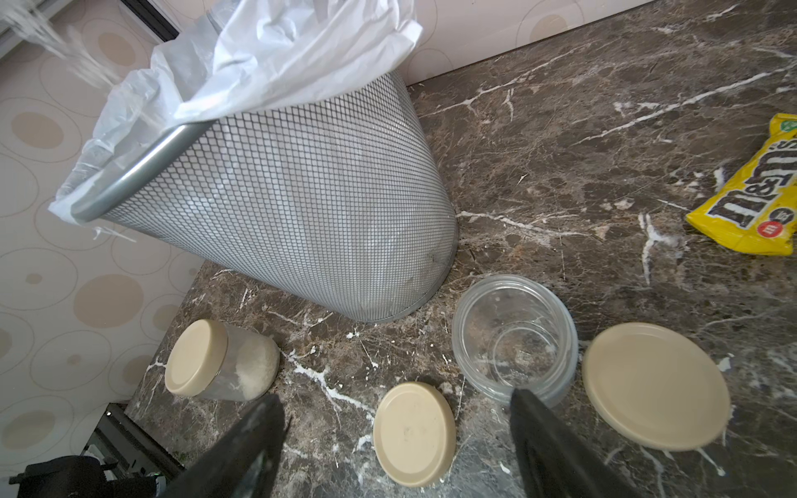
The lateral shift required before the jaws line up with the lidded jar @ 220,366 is 21 centimeters left.
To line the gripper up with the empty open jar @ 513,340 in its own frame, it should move 11 centimeters right and 11 centimeters down.
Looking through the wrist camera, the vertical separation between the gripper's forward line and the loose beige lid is 18 centimeters down.
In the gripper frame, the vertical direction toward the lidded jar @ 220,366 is down.
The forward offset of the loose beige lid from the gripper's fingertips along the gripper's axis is 10 centimeters.
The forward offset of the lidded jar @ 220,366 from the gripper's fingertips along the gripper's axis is 17 centimeters.
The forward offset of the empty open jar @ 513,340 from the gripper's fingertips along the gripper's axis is 15 centimeters.
